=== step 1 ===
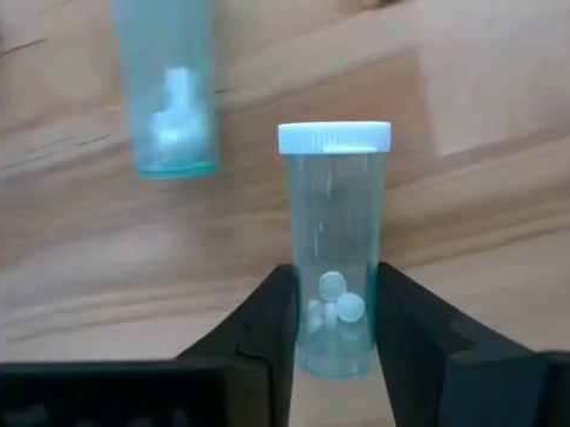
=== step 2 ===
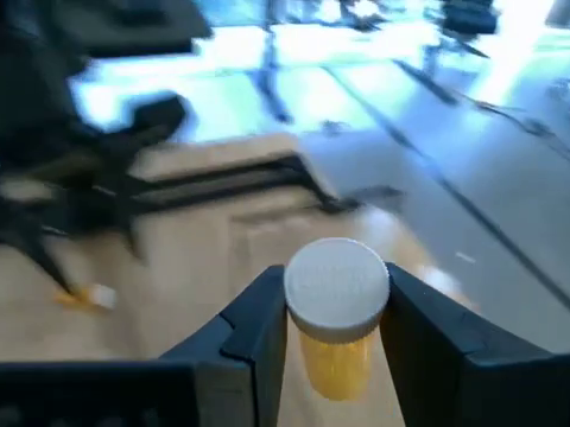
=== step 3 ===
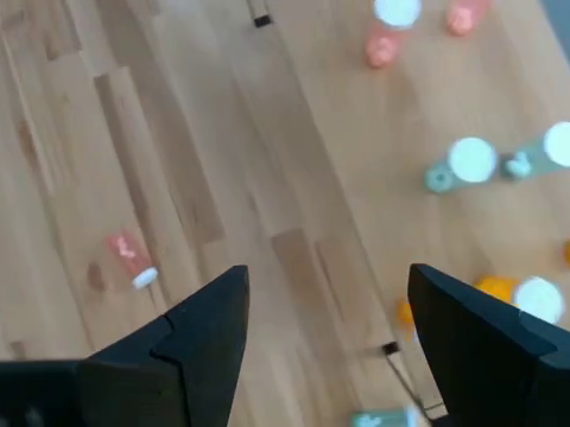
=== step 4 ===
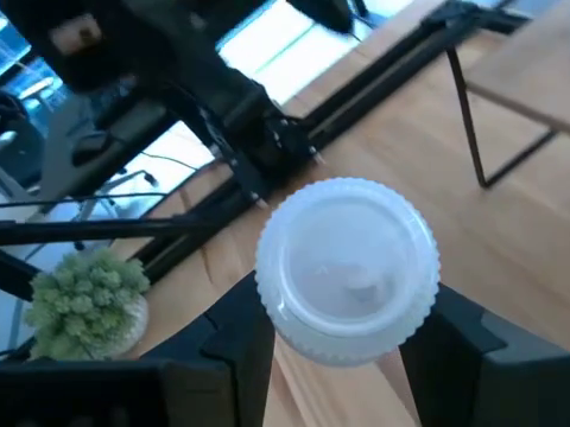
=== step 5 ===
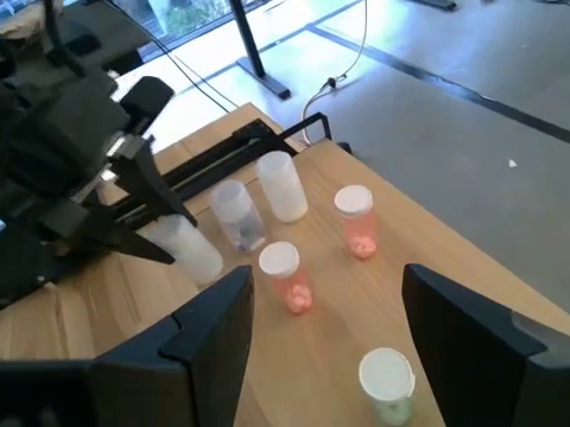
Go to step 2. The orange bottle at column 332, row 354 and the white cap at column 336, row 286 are 2.1 centimetres apart.
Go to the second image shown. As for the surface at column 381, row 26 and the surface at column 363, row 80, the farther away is the surface at column 381, row 26.
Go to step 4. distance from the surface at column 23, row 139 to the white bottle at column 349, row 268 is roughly 261.5 centimetres
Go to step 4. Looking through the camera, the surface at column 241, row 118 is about 49.6 centimetres away.
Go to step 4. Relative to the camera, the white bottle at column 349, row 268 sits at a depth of 7.3 centimetres.
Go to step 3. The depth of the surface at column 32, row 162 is 45.1 centimetres.
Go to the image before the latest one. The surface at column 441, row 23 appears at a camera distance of 58.2 centimetres.
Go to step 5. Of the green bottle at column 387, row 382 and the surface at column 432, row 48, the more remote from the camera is the surface at column 432, row 48.
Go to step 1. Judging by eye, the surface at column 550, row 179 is 10.9 centimetres from the camera.
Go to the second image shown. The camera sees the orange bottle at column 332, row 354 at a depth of 9.8 centimetres.
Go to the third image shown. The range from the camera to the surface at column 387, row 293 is 27.1 centimetres.
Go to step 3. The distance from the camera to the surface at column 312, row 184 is 43.1 centimetres.
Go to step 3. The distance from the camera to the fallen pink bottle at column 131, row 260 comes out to 43.3 centimetres.
